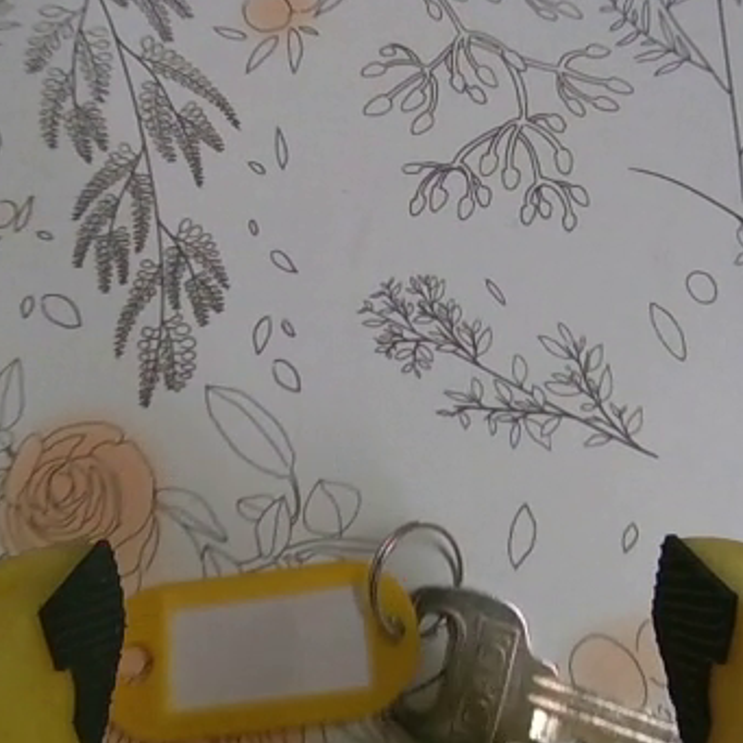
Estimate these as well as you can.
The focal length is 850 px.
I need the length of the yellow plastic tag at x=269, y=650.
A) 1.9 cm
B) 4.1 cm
B)
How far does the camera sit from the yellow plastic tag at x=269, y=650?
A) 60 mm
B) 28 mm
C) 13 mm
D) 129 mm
D)
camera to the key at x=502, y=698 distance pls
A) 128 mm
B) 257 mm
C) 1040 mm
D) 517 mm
A)
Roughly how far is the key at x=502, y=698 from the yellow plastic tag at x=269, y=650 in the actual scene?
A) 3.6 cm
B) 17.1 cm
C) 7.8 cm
A)
